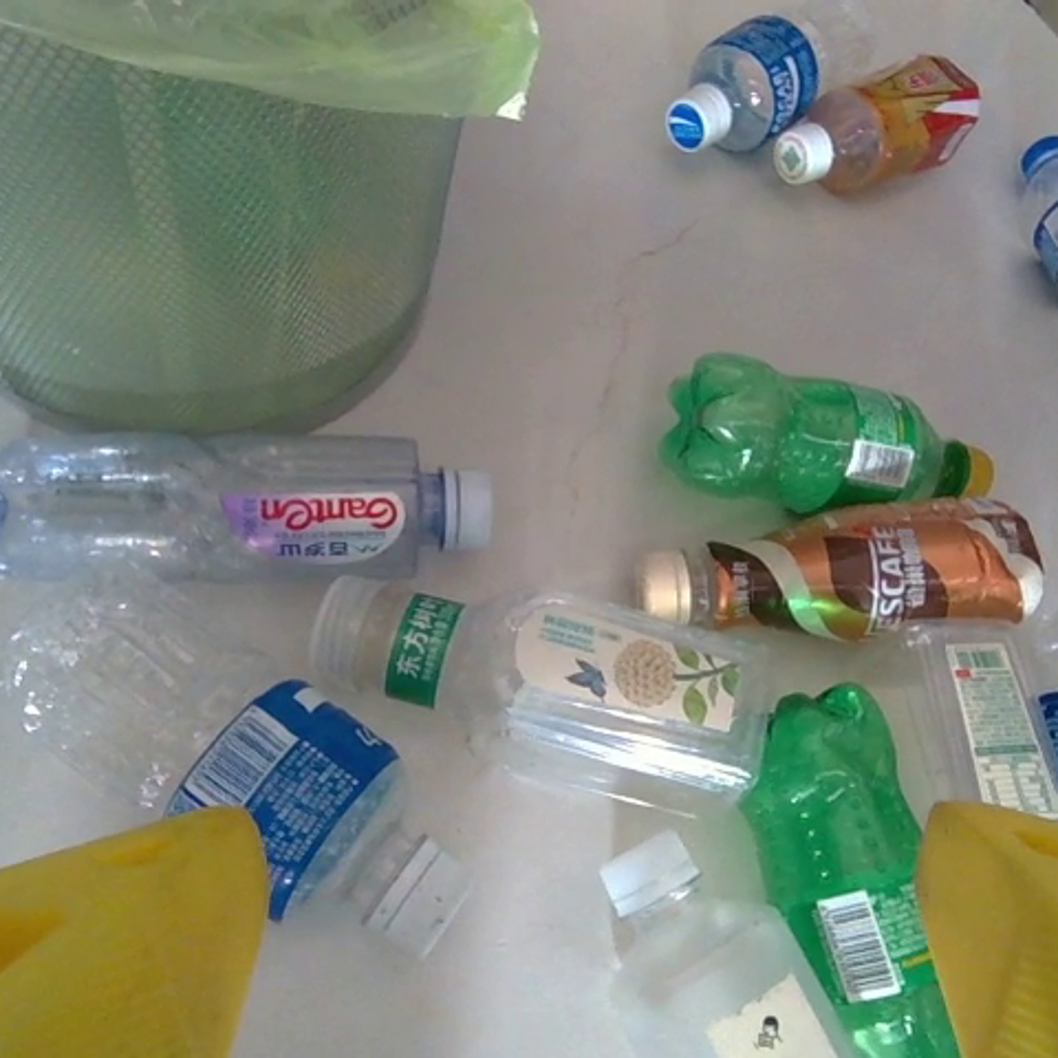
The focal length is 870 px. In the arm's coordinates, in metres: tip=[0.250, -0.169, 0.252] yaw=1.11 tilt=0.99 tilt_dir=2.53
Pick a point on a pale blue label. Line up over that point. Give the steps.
Pale blue label: pixel (294, 759)
Going straight down, the gripper lands at: (434, 968)
Gap right in the picture ≈ -0.050 m
Gap up in the picture ≈ 0.052 m
Picture right, in the arm's axes = (cos(yaw), sin(yaw)) = (cos(1.11), sin(1.11)) = (0.445, 0.896)
Picture up, in the arm's axes = (-sin(yaw), cos(yaw)) = (-0.896, 0.445)
Move = gap right × picture right + gap up × picture up = -0.050 × (0.445, 0.896) + 0.052 × (-0.896, 0.445) = (-0.069, -0.022) m
Goal = tip + move = (0.250, -0.169) + (-0.069, -0.022) = (0.181, -0.191) m
Length of the move = √((-0.069)² + (-0.022)²) = 0.072 m
Lined up before the move (within 0.02 m)? 0.072 ≥ 0.02, so no
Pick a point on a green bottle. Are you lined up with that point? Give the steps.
Green bottle: pixel (812, 446)
Going straight down, the gripper lands at: (434, 968)
Gap right in the picture ≈ 0.138 m
Gap up in the picture ≈ 0.196 m
Picture right, in the arm's axes = (cos(yaw), sin(yaw)) = (cos(1.11), sin(1.11)) = (0.445, 0.896)
Picture up, in the arm's axes = (-sin(yaw), cos(yaw)) = (-0.896, 0.445)
Move = gap right × picture right + gap up × picture up = 0.138 × (0.445, 0.896) + 0.196 × (-0.896, 0.445) = (-0.114, 0.211) m
Goal = tip + move = (0.250, -0.169) + (-0.114, 0.211) = (0.136, 0.042) m
Length of the move = √((-0.114)² + 0.211²) = 0.240 m
Lined up (within 0.02 m)? 0.240 ≥ 0.02, so no
